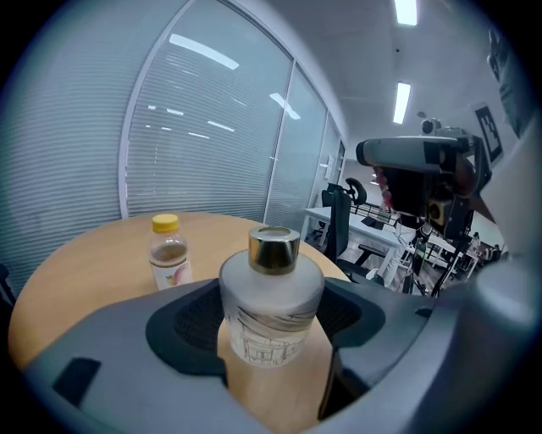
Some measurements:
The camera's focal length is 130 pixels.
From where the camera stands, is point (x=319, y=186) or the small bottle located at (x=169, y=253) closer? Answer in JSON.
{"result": "small bottle located at (x=169, y=253)"}

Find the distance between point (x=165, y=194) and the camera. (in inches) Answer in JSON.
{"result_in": 22.6}

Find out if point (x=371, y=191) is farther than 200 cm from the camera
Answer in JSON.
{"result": true}

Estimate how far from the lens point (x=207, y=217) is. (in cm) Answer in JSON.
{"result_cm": 65.4}

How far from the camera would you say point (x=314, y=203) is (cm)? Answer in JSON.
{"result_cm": 225.3}

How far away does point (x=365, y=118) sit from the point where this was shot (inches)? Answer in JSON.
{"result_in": 98.6}

